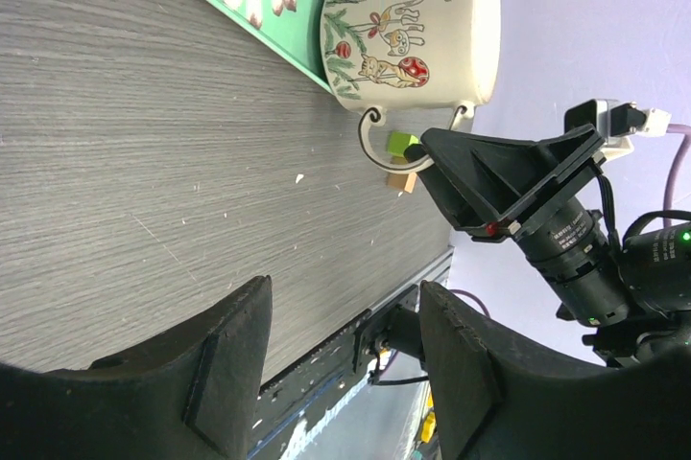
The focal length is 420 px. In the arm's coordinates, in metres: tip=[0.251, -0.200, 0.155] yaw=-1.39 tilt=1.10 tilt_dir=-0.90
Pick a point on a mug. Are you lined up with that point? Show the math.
Mug: at (409, 48)
Going straight down, the gripper lands at: (109, 208)
Error right in the image ≈ 0.171 m
Error up in the image ≈ 0.073 m
Image right, in the arm's axes = (cos(yaw), sin(yaw)) = (cos(-1.39), sin(-1.39)) = (0.180, -0.984)
Image up, in the arm's axes = (-sin(yaw), cos(yaw)) = (0.984, 0.180)
Move = error right × image right + error up × image up = 0.171 × (0.180, -0.984) + 0.073 × (0.984, 0.180) = (0.103, -0.155) m
Target = tip + move = (0.251, -0.200) + (0.103, -0.155) = (0.354, -0.355) m
Distance to move = √(0.103² + (-0.155)²) = 0.186 m
Lined up (within 0.02 m)? 0.186 ≥ 0.02, so no
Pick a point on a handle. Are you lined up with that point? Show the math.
Handle: at (372, 119)
Going straight down, the gripper lands at: (109, 208)
Error right in the image ≈ 0.202 m
Error up in the image ≈ 0.018 m
Image right, in the arm's axes = (cos(yaw), sin(yaw)) = (cos(-1.39), sin(-1.39)) = (0.180, -0.984)
Image up, in the arm's axes = (-sin(yaw), cos(yaw)) = (0.984, 0.180)
Move = error right × image right + error up × image up = 0.202 × (0.180, -0.984) + 0.018 × (0.984, 0.180) = (0.054, -0.196) m
Target = tip + move = (0.251, -0.200) + (0.054, -0.196) = (0.305, -0.396) m
Distance to move = √(0.054² + (-0.196)²) = 0.203 m
Lined up (within 0.02 m)? 0.203 ≥ 0.02, so no
